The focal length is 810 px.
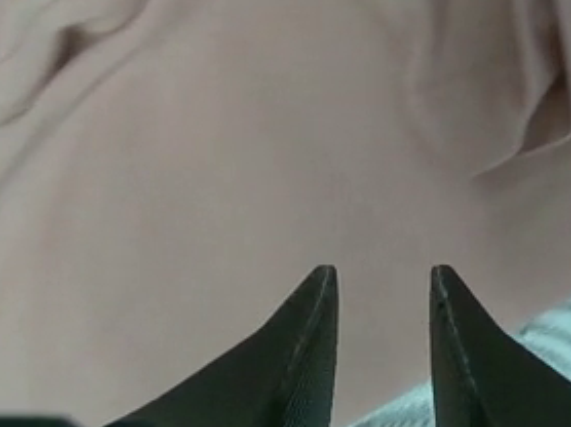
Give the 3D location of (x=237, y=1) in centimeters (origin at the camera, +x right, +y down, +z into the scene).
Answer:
(-1.3, -5.8, 21.9)

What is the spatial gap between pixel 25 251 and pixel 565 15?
6.90 inches

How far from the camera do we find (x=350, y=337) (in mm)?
236

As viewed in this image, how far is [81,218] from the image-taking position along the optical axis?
0.25 m

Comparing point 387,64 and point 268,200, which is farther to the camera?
point 268,200

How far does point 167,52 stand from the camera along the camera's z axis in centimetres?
23.0

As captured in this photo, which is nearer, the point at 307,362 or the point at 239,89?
the point at 307,362

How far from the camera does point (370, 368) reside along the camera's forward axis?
23.7cm

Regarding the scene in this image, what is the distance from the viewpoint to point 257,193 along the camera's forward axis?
0.23 metres

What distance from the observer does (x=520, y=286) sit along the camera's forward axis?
0.710 ft

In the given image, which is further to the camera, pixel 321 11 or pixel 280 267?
pixel 280 267

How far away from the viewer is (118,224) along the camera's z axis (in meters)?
0.25

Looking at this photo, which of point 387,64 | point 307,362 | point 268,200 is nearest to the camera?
point 307,362

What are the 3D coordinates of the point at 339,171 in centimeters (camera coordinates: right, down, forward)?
(1.5, -1.2, 22.3)

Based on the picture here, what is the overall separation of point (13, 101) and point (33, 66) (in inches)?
0.53

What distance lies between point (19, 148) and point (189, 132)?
0.181 feet

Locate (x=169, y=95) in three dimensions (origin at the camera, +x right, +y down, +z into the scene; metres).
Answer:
(-0.032, -0.034, 0.233)

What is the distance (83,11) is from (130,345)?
0.334 feet

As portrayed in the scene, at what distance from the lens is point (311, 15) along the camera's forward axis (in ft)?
0.70

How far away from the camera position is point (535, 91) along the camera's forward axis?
19.6 centimetres

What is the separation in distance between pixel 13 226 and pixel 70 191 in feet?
0.08

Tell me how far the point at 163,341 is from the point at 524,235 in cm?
11.5

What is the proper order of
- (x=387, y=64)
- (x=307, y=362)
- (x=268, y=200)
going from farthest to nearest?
(x=268, y=200), (x=387, y=64), (x=307, y=362)
